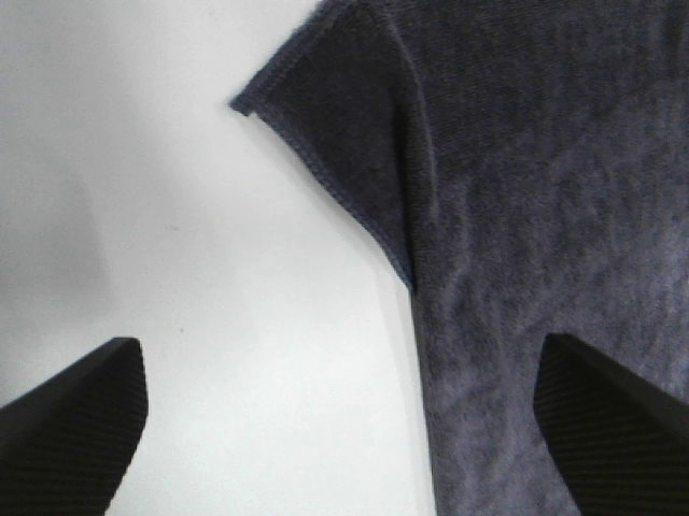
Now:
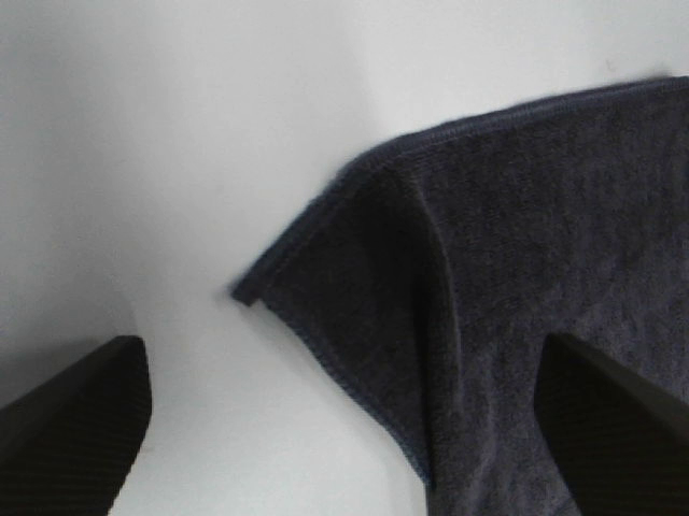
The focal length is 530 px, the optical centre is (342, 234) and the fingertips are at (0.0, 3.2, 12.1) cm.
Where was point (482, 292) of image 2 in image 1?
[457, 128]
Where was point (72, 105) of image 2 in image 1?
out of view
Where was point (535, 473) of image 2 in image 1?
[508, 293]
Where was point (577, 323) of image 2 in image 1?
[549, 166]
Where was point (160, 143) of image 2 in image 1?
out of view
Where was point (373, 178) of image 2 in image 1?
[348, 10]
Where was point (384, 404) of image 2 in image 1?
[370, 215]
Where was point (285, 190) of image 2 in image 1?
[271, 19]
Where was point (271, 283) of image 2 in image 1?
[264, 99]
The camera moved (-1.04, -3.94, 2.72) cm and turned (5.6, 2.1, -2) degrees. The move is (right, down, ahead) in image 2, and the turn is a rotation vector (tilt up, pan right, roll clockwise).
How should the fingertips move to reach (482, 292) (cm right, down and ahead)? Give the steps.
Match in image 1: (457, 128)
Lens distortion: small
Corrected for the turn = (457, 128) rotated by (-5.6, -2.1, 2) degrees = (438, 185)
Parallax in y = 185 - 292 = -107 px
Pixels from centre = 185 - 234 = -49 px
Depth = (focal length * move down - pixels from centre * move ahead) / parallax = (530 * (-3.94) - (-49) * 2.72) / (-107) = (-2088.2 - (-133.28)) / (-107) = -1954.92 / (-107) = 18.3 cm
Right of the camera = (x - centre x) * depth / focal length = (482 - 342) * 18.3 / 530 = 4.8 cm
Down from the camera = (y - centre y) * depth / focal length = (292 - 234) * 18.3 / 530 = 2.0 cm
From the fingertips = (right, down, depth) - fingertips = (4.8, 2.0, 18.3) - (0.0, 3.2, 12.1) = (4.8, -1.2, 6.2) cm
Would closing now pinch that exact spot? no
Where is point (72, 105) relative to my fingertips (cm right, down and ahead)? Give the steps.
Match in image 1: out of view, so can't triangulate
Depth ~ 11.5 cm
Right of the camera = (x - centre x) * depth / focal length = (72 - 342) * 11.5 / 530 = -5.9 cm
Down from the camera = (y - centre y) * depth / focal length = (105 - 234) * 11.5 / 530 = -2.8 cm
From the fingertips = (right, down, depth) - fingertips = (-5.9, -2.8, 11.5) - (0.0, 3.2, 12.1) = (-5.9, -6.0, -0.6) cm
Would closing now pinch that exact spot? no
